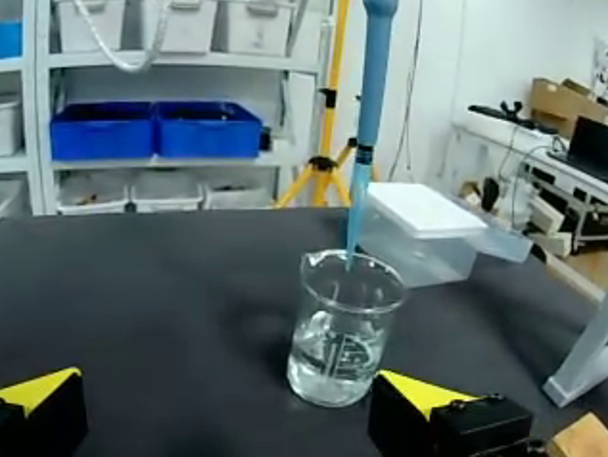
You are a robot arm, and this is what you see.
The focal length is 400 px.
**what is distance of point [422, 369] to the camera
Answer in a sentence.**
I'd say 28 cm.

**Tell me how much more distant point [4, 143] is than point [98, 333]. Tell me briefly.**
Around 104 cm, I think.

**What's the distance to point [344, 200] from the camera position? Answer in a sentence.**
That's 170 cm.

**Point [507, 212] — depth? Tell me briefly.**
Approximately 247 cm.

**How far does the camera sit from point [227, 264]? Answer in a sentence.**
It's roughly 39 cm from the lens.

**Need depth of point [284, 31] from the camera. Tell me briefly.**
Depth: 152 cm.

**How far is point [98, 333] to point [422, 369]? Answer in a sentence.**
They're about 24 cm apart.

